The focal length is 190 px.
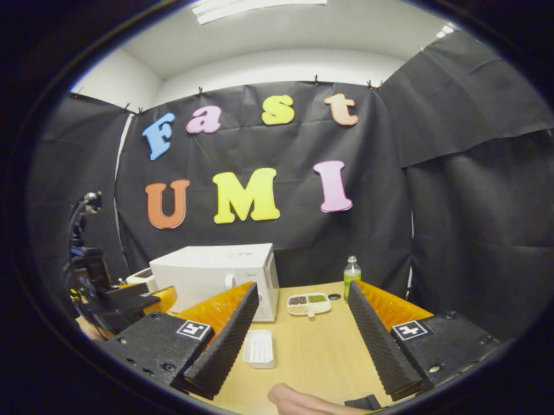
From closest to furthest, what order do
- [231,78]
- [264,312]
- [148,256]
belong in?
[264,312], [148,256], [231,78]

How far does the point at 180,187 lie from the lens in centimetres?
94.0

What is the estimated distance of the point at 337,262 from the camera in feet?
2.867

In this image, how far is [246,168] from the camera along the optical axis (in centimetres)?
96.3

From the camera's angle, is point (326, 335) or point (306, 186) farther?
point (306, 186)

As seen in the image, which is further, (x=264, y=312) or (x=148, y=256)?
(x=148, y=256)

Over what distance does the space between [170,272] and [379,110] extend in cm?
140.4

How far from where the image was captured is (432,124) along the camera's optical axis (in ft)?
1.775

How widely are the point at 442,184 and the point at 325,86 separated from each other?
3.240 feet

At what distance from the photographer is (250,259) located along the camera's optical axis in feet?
1.869

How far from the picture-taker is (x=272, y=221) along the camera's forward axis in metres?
0.926

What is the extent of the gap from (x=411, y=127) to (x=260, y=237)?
3.434 ft

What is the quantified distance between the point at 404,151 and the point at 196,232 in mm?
1229

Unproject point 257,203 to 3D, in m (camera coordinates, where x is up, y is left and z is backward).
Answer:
(0.022, 0.099, -0.942)

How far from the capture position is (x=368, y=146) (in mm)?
876

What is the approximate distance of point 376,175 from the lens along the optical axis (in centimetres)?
86.7

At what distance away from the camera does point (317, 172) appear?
0.919 m

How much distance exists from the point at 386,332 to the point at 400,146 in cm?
107.9

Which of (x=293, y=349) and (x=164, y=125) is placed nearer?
(x=293, y=349)

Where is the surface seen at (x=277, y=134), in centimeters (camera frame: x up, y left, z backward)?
(45.9, 0.4, -95.4)

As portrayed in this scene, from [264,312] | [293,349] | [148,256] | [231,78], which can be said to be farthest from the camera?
[231,78]

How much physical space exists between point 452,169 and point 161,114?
5.612ft

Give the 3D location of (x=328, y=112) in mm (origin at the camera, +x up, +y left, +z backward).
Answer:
(650, -286, -933)
